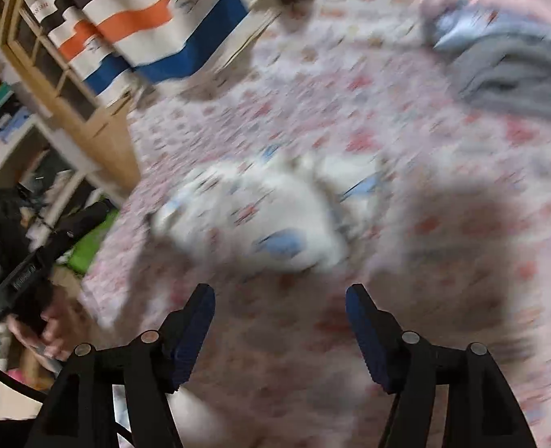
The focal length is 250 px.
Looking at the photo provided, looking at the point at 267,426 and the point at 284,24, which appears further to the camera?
the point at 284,24

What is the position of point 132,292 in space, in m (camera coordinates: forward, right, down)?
(0.296, -0.199, 0.094)

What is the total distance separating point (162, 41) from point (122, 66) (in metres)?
0.161

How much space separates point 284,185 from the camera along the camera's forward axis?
0.213m

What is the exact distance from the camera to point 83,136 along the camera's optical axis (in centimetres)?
104.7

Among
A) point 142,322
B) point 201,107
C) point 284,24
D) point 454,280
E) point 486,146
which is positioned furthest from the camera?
point 201,107

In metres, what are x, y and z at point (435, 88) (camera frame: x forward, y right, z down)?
(0.227, 0.197, -0.168)

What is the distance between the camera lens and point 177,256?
0.906ft

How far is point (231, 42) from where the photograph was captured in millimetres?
374

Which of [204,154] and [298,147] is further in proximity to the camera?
[204,154]

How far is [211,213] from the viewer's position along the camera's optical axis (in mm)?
241

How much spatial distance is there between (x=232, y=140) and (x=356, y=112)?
20.5cm

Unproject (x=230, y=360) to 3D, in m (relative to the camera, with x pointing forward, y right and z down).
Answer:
(0.175, -0.036, 0.109)

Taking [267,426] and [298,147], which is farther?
[298,147]

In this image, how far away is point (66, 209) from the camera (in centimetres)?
94.9

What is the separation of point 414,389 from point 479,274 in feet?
0.364

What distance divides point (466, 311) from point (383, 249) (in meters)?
0.073

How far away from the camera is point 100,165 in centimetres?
117.6

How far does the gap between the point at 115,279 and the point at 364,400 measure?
0.399m

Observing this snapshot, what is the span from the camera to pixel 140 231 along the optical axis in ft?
1.288

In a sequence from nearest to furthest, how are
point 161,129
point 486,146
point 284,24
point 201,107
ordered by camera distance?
point 486,146 < point 284,24 < point 201,107 < point 161,129

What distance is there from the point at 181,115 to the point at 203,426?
26.36 inches

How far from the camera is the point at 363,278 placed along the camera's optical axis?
0.157 metres
